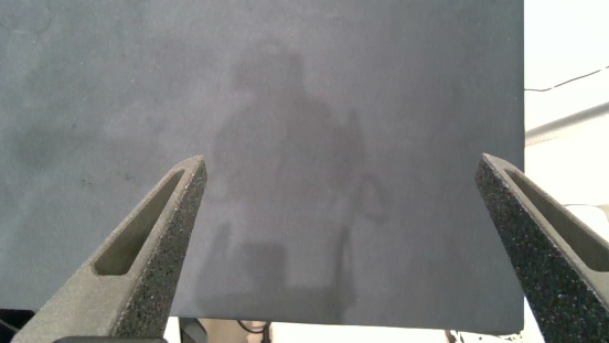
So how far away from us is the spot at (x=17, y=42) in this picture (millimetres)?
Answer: 290
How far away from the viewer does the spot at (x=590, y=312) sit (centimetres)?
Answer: 7.1
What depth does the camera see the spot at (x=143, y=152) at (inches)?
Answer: 11.5
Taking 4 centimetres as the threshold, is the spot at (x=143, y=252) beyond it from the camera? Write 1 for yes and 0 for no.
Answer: 1
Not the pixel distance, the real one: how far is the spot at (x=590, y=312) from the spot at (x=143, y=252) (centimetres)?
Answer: 9.7
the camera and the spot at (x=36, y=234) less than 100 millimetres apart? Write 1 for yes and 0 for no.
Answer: 0
